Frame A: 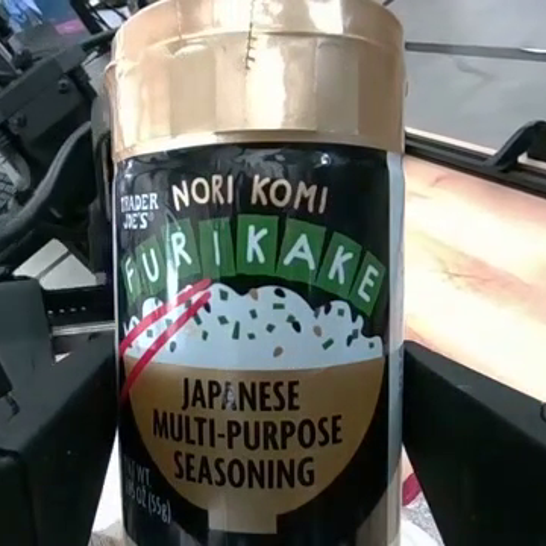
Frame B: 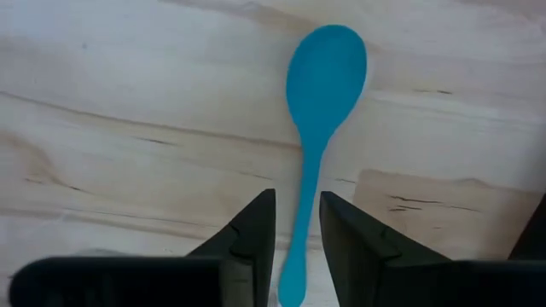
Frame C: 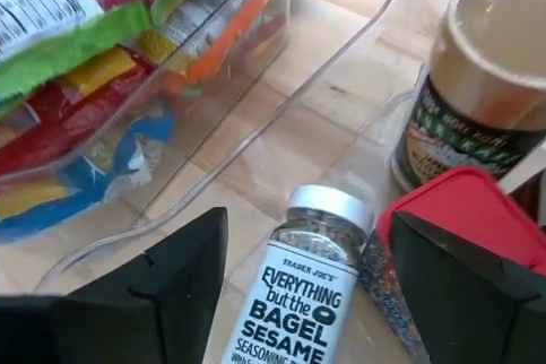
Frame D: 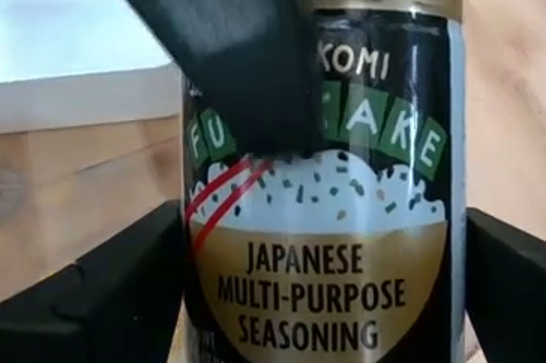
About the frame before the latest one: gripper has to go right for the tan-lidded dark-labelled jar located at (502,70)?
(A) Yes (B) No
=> (A) Yes
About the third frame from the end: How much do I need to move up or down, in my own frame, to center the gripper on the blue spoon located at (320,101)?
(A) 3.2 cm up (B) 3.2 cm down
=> (A) 3.2 cm up
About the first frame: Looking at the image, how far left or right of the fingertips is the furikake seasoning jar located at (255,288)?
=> 0.4 cm left
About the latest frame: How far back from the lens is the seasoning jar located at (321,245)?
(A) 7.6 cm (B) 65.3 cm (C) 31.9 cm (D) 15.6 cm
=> (A) 7.6 cm
